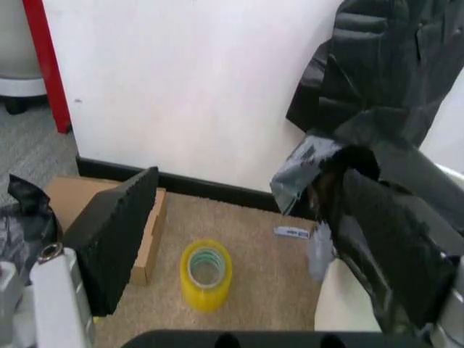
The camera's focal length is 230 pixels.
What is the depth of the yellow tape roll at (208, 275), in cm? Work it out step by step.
Real span ≈ 11.5 cm
Edges: (180, 275), (231, 275)
Span in pixels = 231 - 180 = 51 px
Distance = focal length × real span / span in pixels = 230 × 11.5 / 51 = 51.9 cm
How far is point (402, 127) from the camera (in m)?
0.52
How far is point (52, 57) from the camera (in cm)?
71.9
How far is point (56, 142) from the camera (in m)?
0.78
